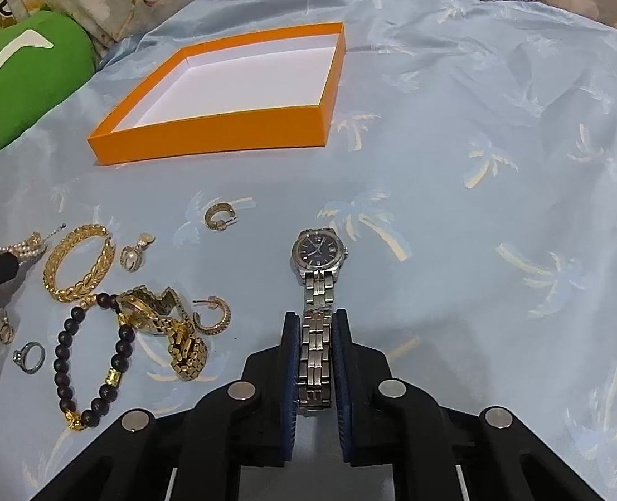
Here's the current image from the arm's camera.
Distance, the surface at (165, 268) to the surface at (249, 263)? 49 millimeters
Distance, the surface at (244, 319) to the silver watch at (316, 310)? 34 millimeters
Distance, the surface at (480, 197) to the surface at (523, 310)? 73 millimeters
